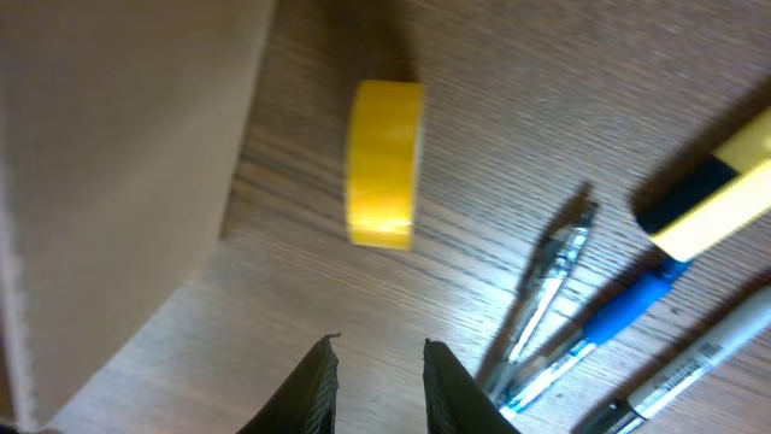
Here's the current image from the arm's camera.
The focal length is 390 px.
### fingertips—the blue-capped marker distance?
129 millimetres

### What's the distance between the gripper's fingertips and the yellow highlighter seen at column 721, row 198?
128 millimetres

### What left/right and up/down correction puts the yellow tape roll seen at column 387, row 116 dead ahead of the jaws?
Right 1 millimetre, then up 50 millimetres

### distance camera the yellow tape roll
113 millimetres

